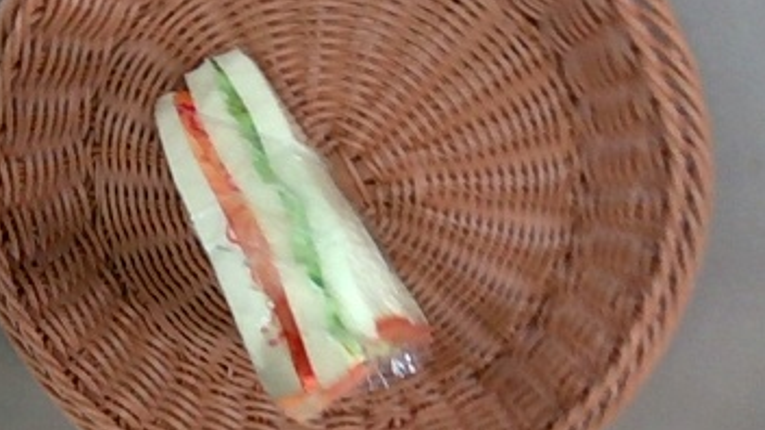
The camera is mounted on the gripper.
The estimated width of the sandwich at pixel (290, 237) is 2.1 inches.
From the camera's viewpoint, the closer of the sandwich at pixel (290, 237) and the basket at pixel (563, 59) is the sandwich.
